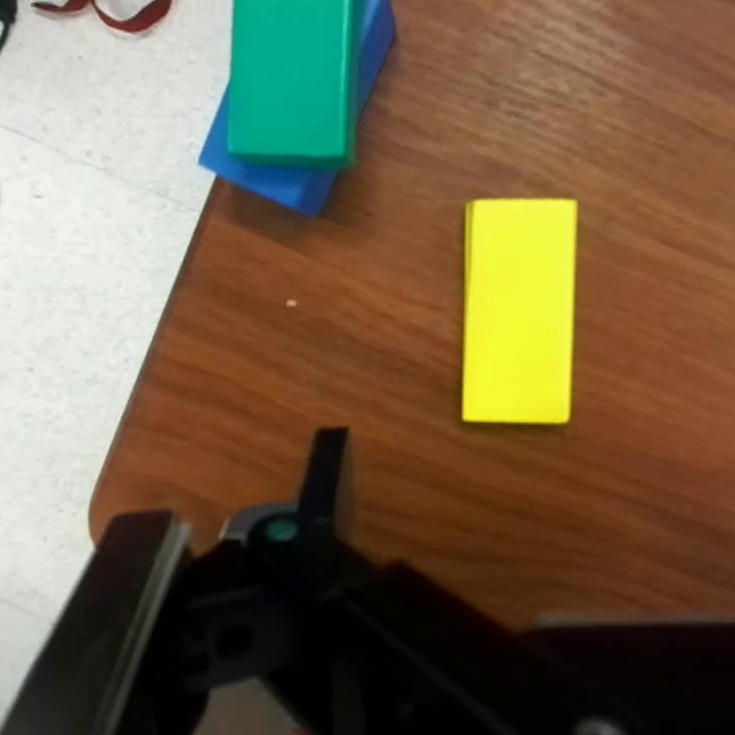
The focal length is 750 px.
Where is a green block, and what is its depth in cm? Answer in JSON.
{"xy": [292, 105], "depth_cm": 17.8}
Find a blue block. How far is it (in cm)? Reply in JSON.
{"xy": [296, 187], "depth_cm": 19.3}
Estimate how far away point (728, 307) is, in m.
0.220
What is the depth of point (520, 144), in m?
0.219
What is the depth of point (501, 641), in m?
0.084
